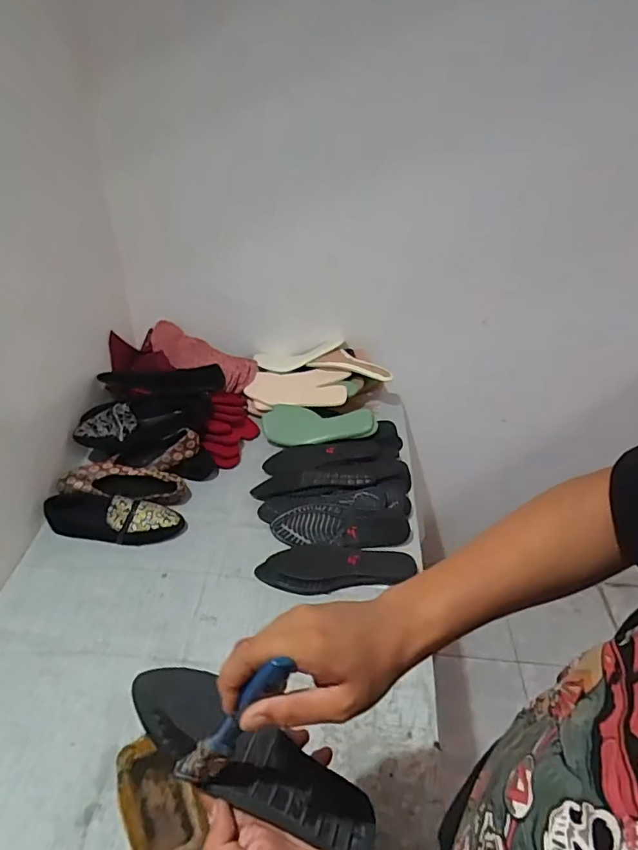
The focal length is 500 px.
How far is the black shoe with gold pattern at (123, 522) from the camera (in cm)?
89.1
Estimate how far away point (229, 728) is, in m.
0.342
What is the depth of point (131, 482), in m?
0.917
